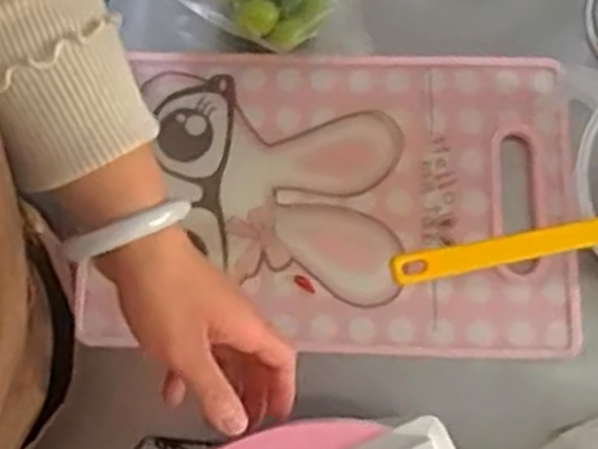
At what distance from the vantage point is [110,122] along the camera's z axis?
0.47 metres

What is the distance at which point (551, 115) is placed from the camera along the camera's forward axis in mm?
670

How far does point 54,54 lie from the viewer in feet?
1.48

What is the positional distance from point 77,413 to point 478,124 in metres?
0.42

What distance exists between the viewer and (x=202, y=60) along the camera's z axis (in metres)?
0.68

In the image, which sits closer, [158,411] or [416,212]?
[416,212]

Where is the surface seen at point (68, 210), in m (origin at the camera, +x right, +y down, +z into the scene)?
(-0.124, -0.008, 0.478)

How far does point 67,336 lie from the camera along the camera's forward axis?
1.838 feet

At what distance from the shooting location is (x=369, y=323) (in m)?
0.65

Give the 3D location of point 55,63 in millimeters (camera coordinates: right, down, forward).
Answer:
(-125, -83, 452)

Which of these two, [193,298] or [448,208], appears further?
[448,208]

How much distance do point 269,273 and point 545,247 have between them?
0.639ft

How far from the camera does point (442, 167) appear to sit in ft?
2.19

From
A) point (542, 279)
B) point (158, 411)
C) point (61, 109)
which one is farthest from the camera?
point (158, 411)

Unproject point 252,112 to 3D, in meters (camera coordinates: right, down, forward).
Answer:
(-0.035, -0.084, 0.674)

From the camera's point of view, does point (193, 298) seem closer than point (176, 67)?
Yes

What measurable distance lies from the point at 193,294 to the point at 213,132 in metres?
0.22

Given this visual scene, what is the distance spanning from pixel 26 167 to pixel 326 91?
0.895ft

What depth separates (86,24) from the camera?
46.5 cm

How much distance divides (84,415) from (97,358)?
0.05m

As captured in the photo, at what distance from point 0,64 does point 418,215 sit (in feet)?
1.08

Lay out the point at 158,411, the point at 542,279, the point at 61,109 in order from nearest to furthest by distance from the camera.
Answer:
the point at 61,109 → the point at 542,279 → the point at 158,411

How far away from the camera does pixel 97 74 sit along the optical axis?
0.46m
